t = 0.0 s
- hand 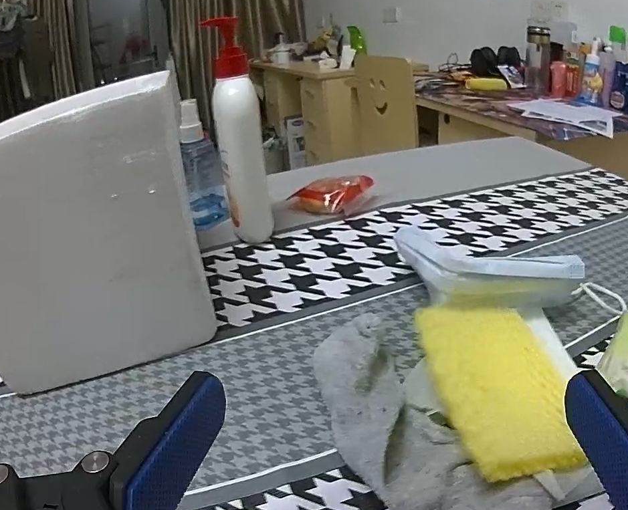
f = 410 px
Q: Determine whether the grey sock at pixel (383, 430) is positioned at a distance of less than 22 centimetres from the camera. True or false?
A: true
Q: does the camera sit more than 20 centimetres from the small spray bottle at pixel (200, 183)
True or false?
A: true
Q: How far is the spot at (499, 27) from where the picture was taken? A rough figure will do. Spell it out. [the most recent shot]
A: one hundred thirty centimetres
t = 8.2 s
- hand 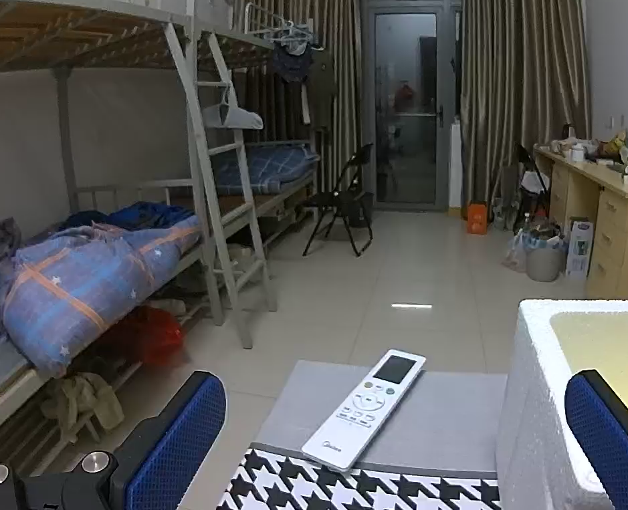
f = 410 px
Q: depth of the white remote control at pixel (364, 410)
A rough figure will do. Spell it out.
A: thirty-eight centimetres
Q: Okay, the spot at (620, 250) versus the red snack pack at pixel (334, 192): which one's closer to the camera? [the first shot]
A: the spot at (620, 250)
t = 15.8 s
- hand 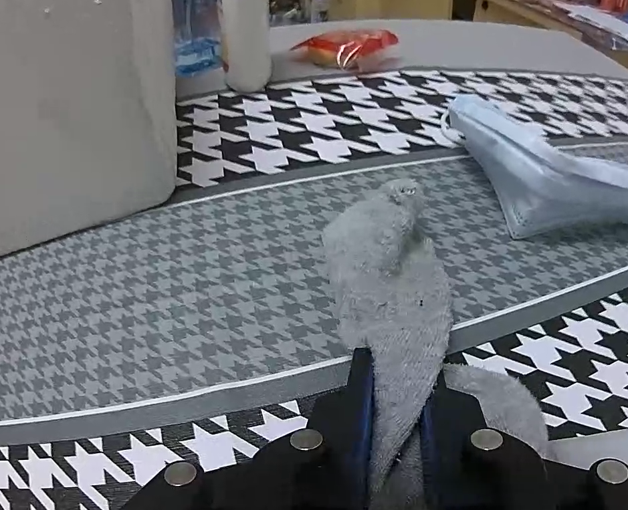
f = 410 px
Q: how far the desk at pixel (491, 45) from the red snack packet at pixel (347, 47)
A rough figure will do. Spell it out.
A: nineteen centimetres
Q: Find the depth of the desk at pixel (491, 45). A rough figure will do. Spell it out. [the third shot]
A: thirty-seven centimetres
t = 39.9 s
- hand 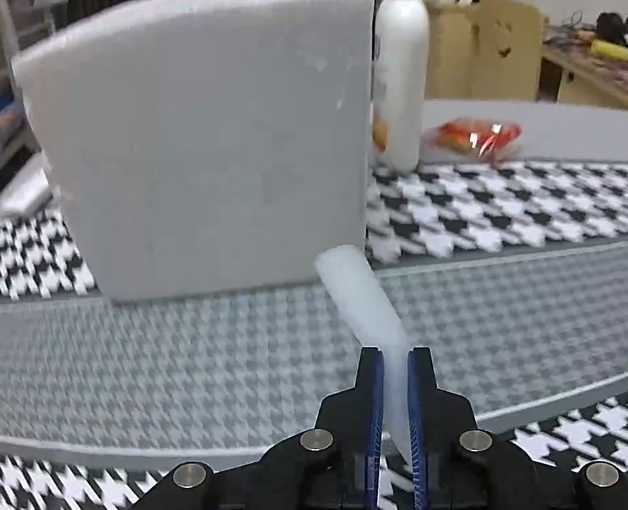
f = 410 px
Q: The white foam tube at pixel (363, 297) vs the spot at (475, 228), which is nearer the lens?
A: the white foam tube at pixel (363, 297)
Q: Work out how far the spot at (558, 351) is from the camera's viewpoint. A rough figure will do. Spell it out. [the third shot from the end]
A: twenty-one centimetres
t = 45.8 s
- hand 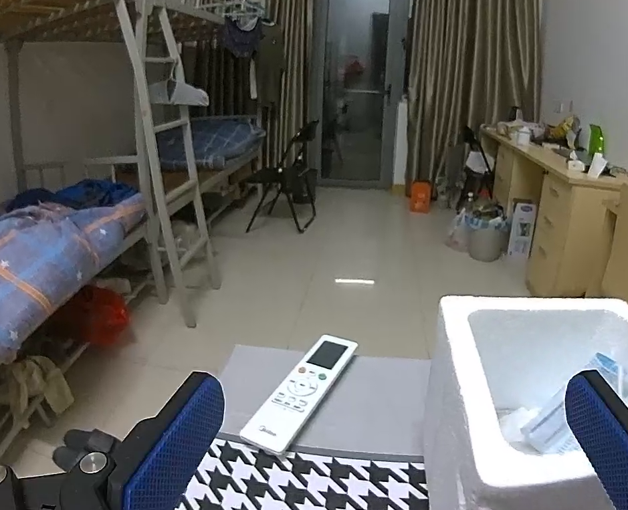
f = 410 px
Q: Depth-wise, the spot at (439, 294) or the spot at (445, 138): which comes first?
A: the spot at (439, 294)
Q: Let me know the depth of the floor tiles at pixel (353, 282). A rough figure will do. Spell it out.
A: two hundred twenty-four centimetres
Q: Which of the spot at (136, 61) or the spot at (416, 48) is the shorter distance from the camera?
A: the spot at (136, 61)
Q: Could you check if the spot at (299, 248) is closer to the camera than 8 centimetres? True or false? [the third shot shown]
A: false
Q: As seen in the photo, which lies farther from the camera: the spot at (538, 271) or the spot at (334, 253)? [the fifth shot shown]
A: the spot at (334, 253)
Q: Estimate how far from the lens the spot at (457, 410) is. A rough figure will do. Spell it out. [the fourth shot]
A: nine centimetres
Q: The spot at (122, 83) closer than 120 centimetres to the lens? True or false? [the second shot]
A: false
